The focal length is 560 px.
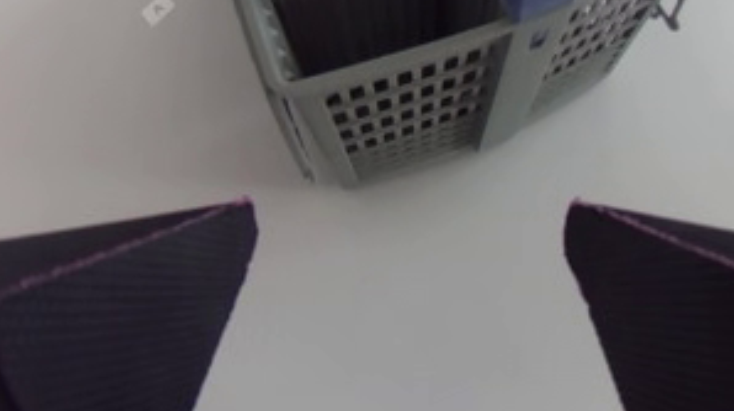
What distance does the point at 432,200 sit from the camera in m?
0.249

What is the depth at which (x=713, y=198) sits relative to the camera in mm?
234

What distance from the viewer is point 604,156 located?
0.802 ft

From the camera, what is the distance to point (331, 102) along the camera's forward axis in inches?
6.14

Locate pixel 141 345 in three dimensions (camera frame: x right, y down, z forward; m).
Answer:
(-0.034, 0.023, 0.079)

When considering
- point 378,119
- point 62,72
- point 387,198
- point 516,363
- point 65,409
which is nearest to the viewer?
point 65,409

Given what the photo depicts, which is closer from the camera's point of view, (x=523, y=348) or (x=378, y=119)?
(x=378, y=119)

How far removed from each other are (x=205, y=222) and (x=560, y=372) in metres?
0.184

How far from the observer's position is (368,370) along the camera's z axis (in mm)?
236

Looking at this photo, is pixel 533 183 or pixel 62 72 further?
pixel 62 72

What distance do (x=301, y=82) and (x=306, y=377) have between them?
5.72 inches

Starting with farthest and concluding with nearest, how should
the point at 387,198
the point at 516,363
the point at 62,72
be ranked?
the point at 62,72 > the point at 387,198 > the point at 516,363

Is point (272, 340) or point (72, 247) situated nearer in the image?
point (72, 247)

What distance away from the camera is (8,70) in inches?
11.39

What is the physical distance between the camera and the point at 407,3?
0.206 m

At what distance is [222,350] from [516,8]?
192 mm

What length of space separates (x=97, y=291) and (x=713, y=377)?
0.084 metres

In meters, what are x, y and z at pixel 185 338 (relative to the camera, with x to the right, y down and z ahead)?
(-0.031, 0.024, 0.093)

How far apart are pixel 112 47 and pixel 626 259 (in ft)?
0.941

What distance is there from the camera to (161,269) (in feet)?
0.276

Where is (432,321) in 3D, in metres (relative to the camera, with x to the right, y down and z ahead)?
(0.027, 0.051, 0.238)

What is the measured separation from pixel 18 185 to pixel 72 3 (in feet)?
0.382

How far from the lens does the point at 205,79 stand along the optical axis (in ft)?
0.896
